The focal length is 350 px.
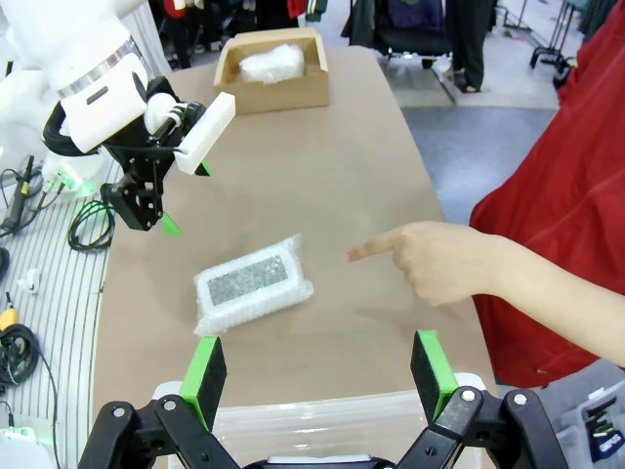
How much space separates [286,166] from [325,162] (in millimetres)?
74

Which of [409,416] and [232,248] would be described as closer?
[409,416]

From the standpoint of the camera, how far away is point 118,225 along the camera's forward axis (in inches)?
23.97

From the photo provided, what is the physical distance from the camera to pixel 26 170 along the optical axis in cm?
81.6

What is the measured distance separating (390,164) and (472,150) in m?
1.53

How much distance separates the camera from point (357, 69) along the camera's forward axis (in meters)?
0.83

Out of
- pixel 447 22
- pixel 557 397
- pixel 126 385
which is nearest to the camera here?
pixel 126 385

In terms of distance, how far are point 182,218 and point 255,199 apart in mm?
136

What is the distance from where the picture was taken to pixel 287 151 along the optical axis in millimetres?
679

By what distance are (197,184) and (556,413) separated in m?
1.57

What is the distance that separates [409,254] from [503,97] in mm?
2508

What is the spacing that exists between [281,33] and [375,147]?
0.42 m

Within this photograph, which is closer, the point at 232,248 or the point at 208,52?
the point at 232,248

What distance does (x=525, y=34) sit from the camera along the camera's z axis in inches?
112.84

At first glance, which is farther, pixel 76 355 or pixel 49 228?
pixel 49 228

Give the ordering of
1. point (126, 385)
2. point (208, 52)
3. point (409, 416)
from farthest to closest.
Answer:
point (208, 52)
point (126, 385)
point (409, 416)

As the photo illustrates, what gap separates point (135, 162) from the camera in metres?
0.31

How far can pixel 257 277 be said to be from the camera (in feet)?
1.56

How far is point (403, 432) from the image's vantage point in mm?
408

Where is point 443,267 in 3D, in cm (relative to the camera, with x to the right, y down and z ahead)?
(12.6, 2.3, 32.9)

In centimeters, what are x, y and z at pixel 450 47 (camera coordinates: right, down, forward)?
(85.3, -121.6, 187.1)

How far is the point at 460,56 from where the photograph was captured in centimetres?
208.7

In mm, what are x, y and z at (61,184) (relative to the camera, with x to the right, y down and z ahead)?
(-692, -161, 795)
